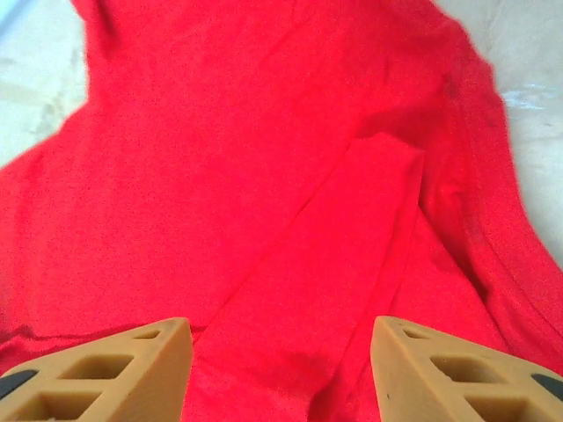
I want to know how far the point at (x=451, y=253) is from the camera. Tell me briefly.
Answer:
The distance from the camera to the point at (x=451, y=253) is 17.9 cm.
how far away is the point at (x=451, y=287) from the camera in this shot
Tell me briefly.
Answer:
From where the picture was taken, the point at (x=451, y=287) is about 17.9 cm away.
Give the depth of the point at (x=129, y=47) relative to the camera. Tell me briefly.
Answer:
The point at (x=129, y=47) has a depth from the camera of 29.9 cm.
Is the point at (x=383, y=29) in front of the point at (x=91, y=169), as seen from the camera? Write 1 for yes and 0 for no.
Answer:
1
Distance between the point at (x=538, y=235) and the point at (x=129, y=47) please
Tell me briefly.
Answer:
A string stretched from the point at (x=538, y=235) to the point at (x=129, y=47) would measure 32.5 cm.
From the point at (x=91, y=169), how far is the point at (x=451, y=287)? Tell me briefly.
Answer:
Taking depth into account, the point at (x=91, y=169) and the point at (x=451, y=287) are 31.8 cm apart.
